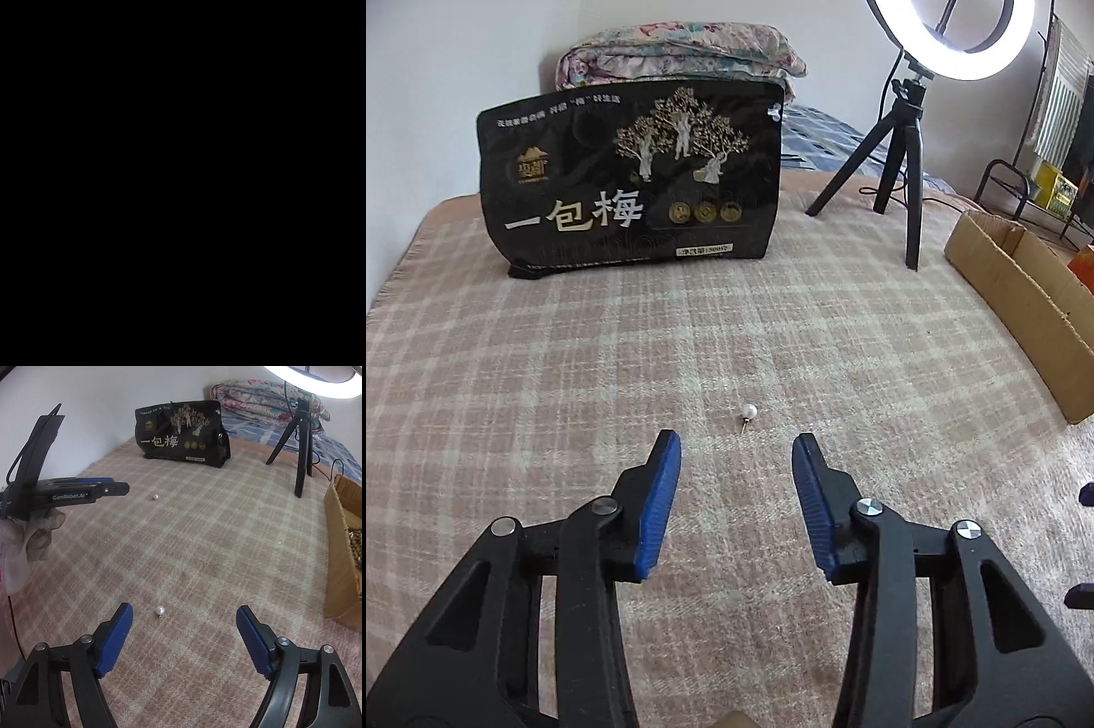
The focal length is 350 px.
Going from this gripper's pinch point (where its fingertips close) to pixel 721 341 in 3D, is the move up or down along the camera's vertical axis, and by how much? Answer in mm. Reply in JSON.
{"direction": "up", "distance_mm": 45}

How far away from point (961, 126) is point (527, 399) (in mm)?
2307

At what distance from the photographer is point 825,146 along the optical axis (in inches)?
27.20

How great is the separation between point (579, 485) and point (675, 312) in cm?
13.3

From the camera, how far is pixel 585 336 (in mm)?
215

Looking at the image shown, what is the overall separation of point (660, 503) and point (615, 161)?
9.18 inches

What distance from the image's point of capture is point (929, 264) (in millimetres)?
326

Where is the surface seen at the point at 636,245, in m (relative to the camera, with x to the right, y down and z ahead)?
(-0.074, -0.093, 0.257)

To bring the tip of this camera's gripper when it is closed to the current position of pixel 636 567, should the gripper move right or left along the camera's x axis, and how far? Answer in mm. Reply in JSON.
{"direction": "left", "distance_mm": 21}

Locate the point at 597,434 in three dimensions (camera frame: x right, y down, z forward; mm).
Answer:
(-71, 38, 173)

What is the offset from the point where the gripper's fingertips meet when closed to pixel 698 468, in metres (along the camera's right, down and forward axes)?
(-0.017, 0.022, 0.035)

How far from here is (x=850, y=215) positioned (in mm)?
375

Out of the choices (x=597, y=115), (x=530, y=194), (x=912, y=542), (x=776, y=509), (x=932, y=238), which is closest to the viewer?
(x=912, y=542)

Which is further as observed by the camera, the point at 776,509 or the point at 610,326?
the point at 610,326

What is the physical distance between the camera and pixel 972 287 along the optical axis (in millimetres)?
307

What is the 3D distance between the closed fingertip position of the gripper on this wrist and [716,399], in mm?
65

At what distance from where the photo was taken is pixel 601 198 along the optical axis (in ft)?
0.748

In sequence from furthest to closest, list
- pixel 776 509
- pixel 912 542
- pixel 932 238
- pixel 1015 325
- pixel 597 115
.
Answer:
1. pixel 932 238
2. pixel 1015 325
3. pixel 597 115
4. pixel 776 509
5. pixel 912 542

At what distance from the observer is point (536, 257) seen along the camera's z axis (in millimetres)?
243

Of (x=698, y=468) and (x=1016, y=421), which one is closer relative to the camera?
(x=698, y=468)

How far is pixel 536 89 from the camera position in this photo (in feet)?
1.958

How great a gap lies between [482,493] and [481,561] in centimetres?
11.8

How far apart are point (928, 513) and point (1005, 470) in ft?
0.255

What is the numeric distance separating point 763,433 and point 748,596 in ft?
0.286

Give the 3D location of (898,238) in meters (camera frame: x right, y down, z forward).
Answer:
(0.201, -0.148, 0.357)

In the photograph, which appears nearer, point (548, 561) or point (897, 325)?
point (548, 561)

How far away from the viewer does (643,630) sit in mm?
113
